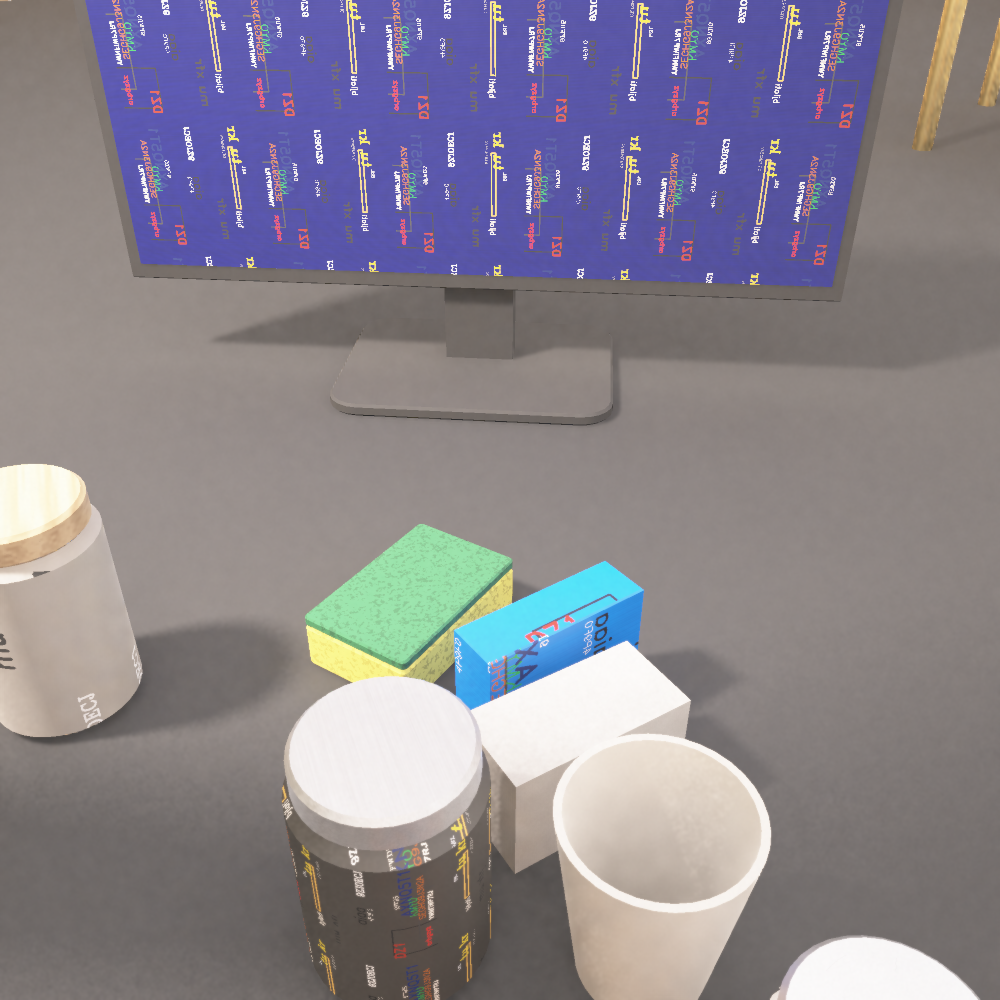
Input: If I drew a straight line from the monitor seen at (491, 166) to the cup seen at (657, 851), how long would it be in millimeters?
Output: ~505 millimeters
Input: If I drew a straight line from the block seen at (560, 732) to the sponge seen at (408, 607), how long would it be in millimeters?
Output: ~130 millimeters
Input: If I drew a straight line from the surface at (526, 981) to the surface at (670, 725), how long would it be in millimeters?
Output: ~117 millimeters
